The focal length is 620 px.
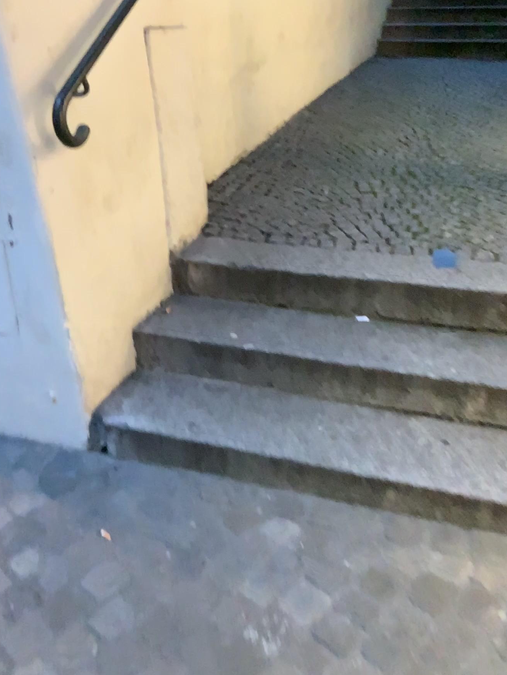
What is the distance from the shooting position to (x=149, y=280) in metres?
2.12

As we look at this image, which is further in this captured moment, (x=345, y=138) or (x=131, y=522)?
(x=345, y=138)

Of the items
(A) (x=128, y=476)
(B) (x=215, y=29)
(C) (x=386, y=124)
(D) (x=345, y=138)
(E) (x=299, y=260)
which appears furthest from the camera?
(C) (x=386, y=124)

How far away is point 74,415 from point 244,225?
1044 mm

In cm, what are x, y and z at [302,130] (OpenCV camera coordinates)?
(31, -130, 382)

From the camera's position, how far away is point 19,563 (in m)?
1.53

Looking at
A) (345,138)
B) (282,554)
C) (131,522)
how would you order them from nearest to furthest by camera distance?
(282,554), (131,522), (345,138)

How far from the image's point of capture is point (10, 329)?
5.95 ft

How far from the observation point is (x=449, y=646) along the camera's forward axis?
4.30 feet

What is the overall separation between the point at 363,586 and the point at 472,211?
1.71 meters

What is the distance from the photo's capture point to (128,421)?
1.85m

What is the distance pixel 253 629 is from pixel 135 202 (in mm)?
1302

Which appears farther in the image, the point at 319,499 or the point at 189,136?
the point at 189,136

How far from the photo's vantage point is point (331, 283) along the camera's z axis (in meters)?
2.07

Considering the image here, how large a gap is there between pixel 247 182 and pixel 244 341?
1198mm

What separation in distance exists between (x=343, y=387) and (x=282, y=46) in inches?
106

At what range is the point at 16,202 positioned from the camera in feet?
5.25

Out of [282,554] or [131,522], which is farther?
[131,522]

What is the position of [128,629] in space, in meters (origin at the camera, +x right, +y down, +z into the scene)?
(-0.27, 0.64, 1.36)

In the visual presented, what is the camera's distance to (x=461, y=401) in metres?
1.76

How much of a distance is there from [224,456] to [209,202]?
1320 mm

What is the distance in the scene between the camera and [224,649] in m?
1.31

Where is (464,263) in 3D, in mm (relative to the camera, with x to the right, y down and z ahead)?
(719, -255, 2111)
